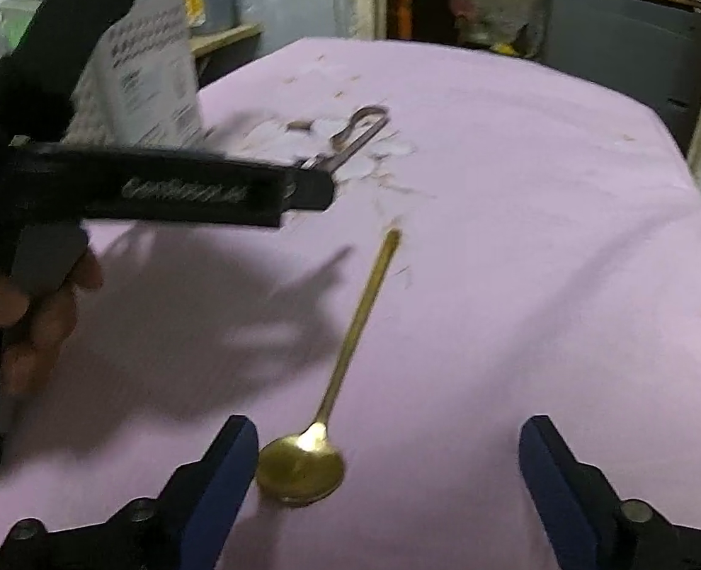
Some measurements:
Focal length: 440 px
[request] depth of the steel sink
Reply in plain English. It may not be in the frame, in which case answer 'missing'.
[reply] missing
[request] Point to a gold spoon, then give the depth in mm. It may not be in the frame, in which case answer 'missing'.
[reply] 340,371, 164 millimetres
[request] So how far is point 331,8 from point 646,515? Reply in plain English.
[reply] It's about 905 millimetres.
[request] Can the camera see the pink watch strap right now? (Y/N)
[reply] N
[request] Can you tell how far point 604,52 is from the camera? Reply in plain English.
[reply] Its depth is about 850 millimetres.
